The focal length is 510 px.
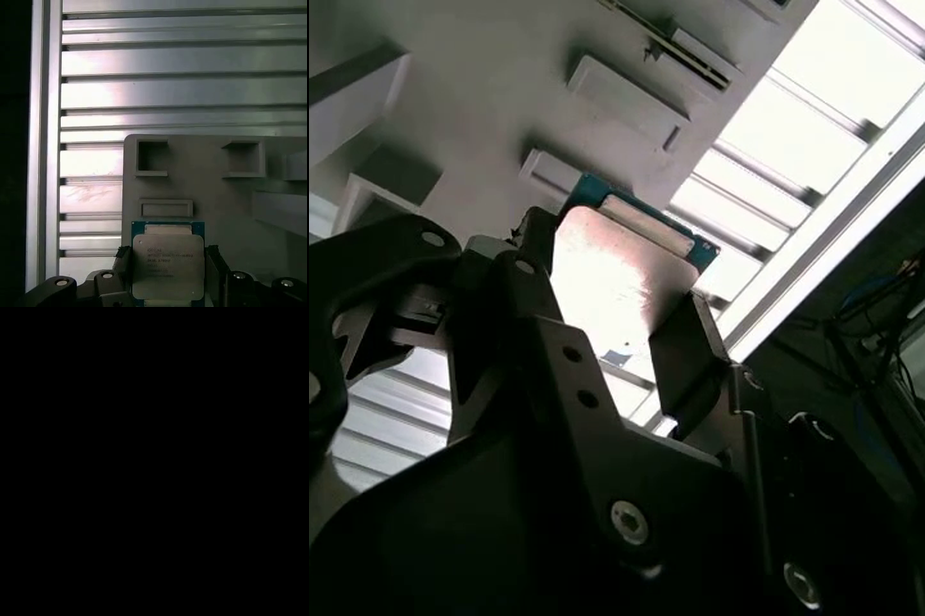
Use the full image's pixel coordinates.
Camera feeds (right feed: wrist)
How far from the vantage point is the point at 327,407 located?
6.3cm

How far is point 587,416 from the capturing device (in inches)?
3.04

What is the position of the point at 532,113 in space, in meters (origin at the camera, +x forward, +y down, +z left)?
(0.238, -0.092, 0.040)

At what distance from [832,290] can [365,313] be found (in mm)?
1362

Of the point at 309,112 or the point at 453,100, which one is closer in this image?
the point at 309,112

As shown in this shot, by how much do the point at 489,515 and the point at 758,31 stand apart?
0.227 meters

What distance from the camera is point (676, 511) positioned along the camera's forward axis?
7.7 cm

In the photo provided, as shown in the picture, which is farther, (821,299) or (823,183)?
(821,299)

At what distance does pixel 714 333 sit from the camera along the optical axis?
14.3 cm

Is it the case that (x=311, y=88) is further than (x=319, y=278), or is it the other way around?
(x=311, y=88)

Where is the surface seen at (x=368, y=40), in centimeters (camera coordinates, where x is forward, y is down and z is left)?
(21.6, -12.0, 11.1)

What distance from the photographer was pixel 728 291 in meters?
0.312

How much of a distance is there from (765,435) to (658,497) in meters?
0.037

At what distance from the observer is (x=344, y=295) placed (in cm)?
8.1

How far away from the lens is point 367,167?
0.222m

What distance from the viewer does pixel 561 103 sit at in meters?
0.236

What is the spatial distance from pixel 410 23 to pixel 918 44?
0.225 metres
